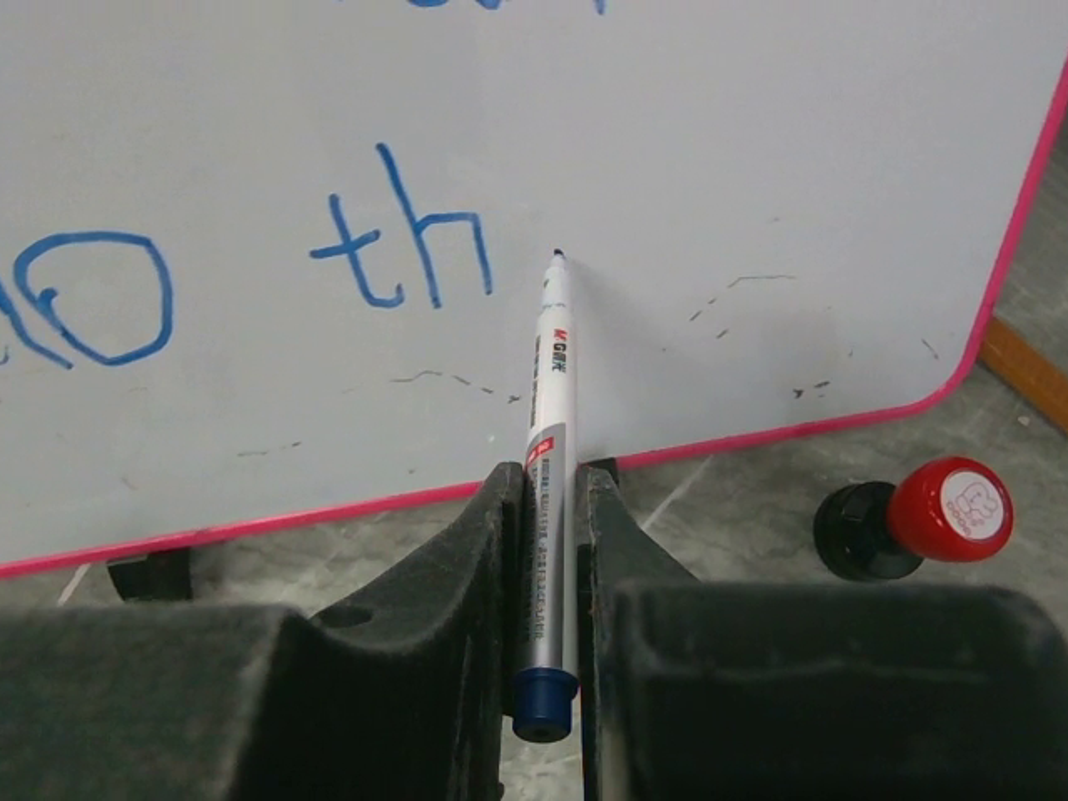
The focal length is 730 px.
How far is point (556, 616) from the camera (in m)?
0.111
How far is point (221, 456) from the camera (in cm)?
23.1
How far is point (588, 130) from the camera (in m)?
0.200
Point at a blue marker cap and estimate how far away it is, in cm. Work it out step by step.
Pixel: (544, 685)
Edge pixels: (544, 743), (546, 668)
Size in pixels = sqrt((546 - 544)^2 + (743 - 668)^2) = 75 px
Real size ≈ 1.0 cm
Distance = focal length * real size / size in pixels = 730 * 1.0 / 75 = 9.7 cm
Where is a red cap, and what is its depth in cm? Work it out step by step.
Pixel: (948, 508)
Edge pixels: (949, 458), (949, 561)
Size in pixels = 561 - 458 = 103 px
Real size ≈ 3.4 cm
Distance = focal length * real size / size in pixels = 730 * 3.4 / 103 = 24.1 cm
